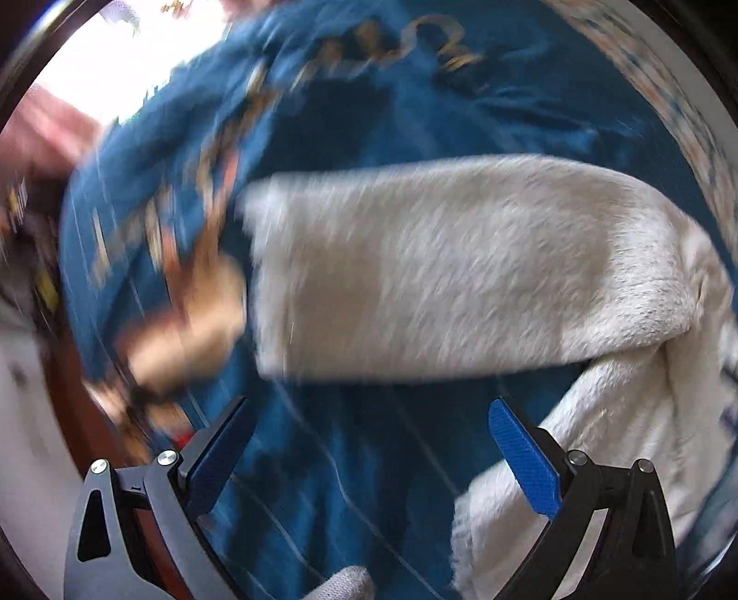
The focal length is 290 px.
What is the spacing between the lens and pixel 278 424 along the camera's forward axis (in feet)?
0.568

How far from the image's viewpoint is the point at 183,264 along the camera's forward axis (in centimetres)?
19.0

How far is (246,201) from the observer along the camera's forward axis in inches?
7.71

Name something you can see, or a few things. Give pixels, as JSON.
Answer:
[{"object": "blue bedspread", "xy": [369, 462]}, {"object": "garment", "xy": [439, 273]}, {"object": "white fabric", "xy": [614, 438]}]

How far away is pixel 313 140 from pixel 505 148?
6.48 inches

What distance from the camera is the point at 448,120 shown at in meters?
0.215

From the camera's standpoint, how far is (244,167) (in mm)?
200

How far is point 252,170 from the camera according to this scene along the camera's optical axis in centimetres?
19.9

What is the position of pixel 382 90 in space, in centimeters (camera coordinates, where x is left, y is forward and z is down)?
(-1.2, 21.8, -19.7)

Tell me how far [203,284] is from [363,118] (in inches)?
7.37

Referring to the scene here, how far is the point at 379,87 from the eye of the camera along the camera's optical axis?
0.218 m

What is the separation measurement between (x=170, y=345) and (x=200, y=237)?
0.284 ft

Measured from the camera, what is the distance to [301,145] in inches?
8.07

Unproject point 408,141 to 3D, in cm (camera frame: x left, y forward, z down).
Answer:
(-3.2, 20.9, -13.0)

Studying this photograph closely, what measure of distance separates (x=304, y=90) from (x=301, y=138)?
63 mm
